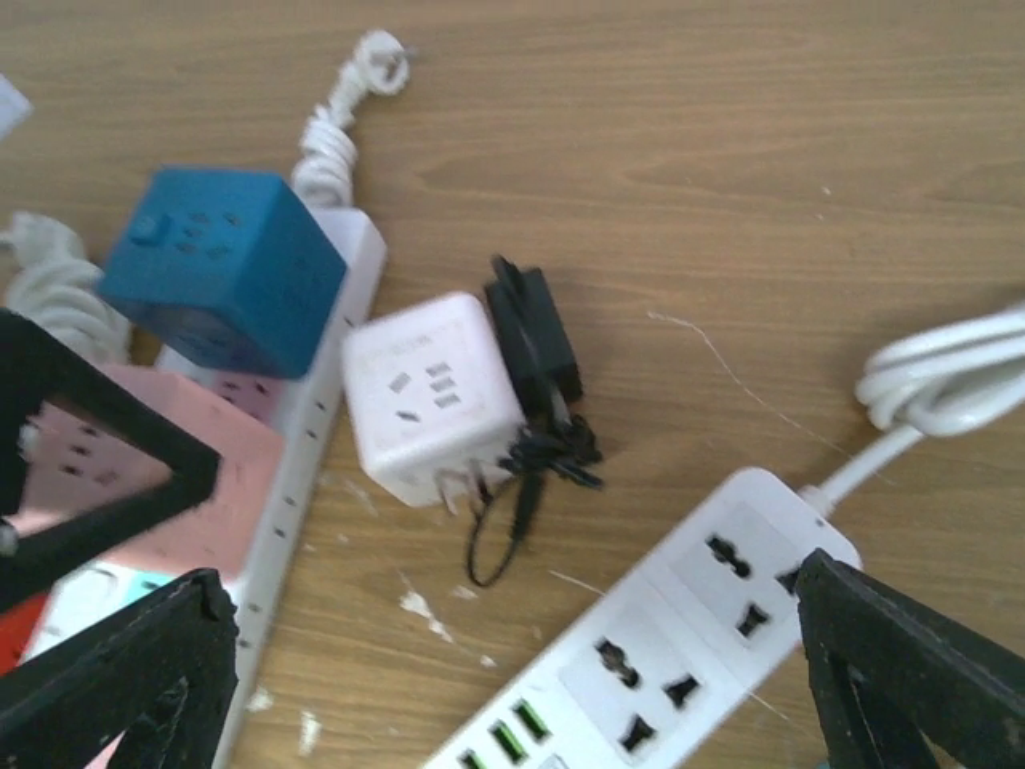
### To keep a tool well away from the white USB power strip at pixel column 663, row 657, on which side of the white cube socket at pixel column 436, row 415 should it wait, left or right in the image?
left

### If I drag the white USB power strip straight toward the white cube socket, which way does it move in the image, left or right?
left

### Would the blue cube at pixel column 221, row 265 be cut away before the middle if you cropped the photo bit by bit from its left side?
yes

